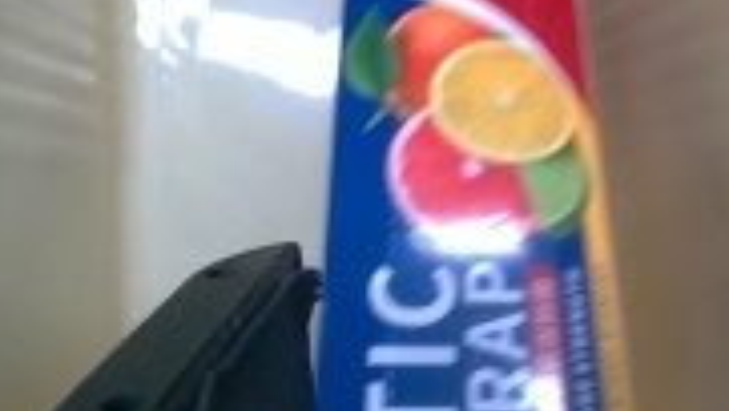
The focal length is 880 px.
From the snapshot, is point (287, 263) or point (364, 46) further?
point (364, 46)

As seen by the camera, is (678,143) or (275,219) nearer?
(678,143)

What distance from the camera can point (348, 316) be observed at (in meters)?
0.150

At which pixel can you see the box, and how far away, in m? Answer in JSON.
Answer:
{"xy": [465, 364], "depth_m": 0.144}

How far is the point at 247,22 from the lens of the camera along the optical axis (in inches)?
10.87

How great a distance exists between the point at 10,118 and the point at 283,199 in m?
0.092

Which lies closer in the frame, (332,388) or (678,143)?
(332,388)

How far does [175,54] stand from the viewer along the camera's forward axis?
0.275 m

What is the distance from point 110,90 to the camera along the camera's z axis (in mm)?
265

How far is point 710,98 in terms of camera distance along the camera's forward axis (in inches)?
6.80

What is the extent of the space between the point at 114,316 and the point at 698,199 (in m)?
0.166

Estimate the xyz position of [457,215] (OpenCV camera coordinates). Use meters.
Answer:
(0.017, 0.002, 0.158)

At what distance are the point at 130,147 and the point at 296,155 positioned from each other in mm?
47

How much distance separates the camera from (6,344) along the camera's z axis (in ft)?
0.636

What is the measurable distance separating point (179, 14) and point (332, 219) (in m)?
0.139

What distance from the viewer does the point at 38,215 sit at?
0.214m

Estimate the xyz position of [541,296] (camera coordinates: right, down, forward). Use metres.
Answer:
(0.031, 0.016, 0.149)

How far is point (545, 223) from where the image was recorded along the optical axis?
15.6cm
